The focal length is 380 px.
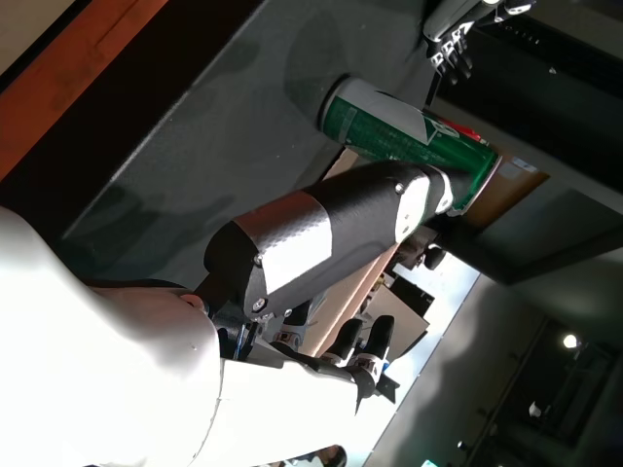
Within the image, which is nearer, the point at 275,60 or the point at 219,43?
the point at 219,43

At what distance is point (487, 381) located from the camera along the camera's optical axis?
4545 mm

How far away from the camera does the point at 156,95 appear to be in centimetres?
15.1

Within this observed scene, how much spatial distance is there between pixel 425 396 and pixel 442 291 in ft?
4.136

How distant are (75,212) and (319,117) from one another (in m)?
0.196

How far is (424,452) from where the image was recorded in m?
4.504

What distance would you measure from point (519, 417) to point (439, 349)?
1.217 meters

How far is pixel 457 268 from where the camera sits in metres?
4.673

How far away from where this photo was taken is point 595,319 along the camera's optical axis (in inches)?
176.20

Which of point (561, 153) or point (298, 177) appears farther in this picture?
point (561, 153)

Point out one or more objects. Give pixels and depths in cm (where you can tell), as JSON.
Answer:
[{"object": "thumb housing", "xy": [321, 238]}, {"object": "can", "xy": [409, 131], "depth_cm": 27.0}]

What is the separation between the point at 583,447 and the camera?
12.879 feet

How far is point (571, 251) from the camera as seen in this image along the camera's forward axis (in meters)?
4.230

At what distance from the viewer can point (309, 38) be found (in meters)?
0.215

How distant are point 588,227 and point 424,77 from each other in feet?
14.478

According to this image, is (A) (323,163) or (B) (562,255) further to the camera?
(B) (562,255)

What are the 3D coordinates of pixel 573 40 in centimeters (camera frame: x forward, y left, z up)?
(59.0, -40.3, 30.5)

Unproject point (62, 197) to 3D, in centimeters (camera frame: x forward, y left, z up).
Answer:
(14.1, 9.3, 1.4)
